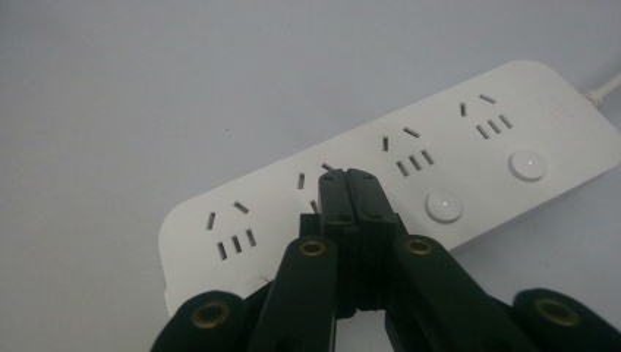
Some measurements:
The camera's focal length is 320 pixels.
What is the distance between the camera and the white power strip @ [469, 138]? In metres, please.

0.143 metres.

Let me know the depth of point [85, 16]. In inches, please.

9.7 inches.

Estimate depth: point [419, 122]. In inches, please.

5.8 inches.

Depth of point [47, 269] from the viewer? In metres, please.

0.164 metres.

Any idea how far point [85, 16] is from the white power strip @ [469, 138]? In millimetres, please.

287 millimetres.

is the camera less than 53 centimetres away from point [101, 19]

Yep.

